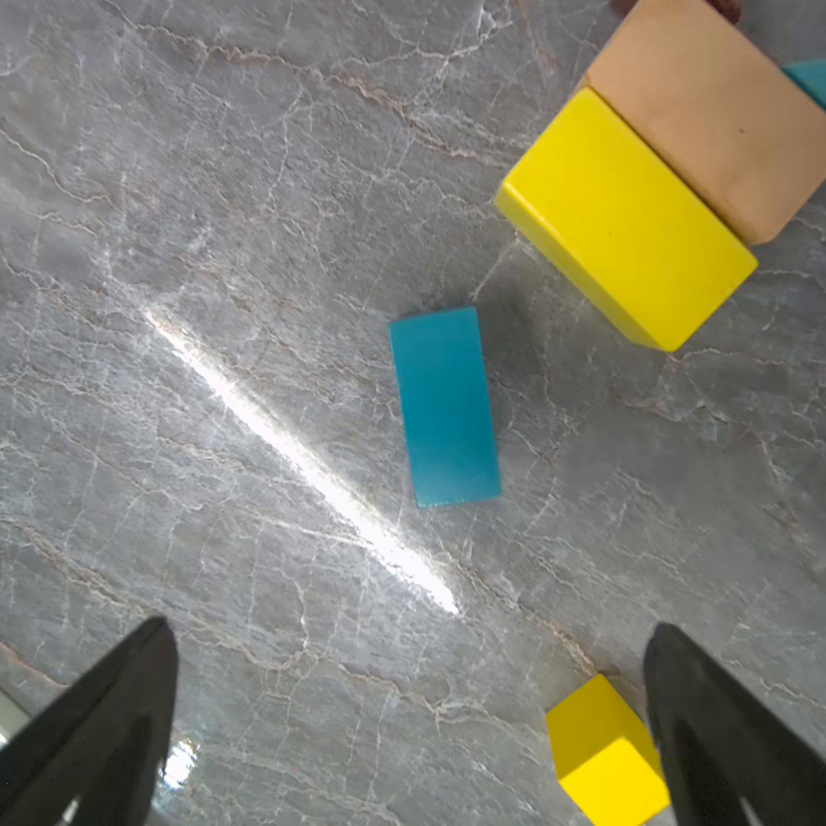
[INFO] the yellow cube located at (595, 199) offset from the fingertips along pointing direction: 0.067 m
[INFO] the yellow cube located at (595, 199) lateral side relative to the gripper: right
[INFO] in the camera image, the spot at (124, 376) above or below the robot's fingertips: above
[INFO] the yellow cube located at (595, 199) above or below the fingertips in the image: above
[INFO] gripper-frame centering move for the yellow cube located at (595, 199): right 0.046 m, up 0.067 m
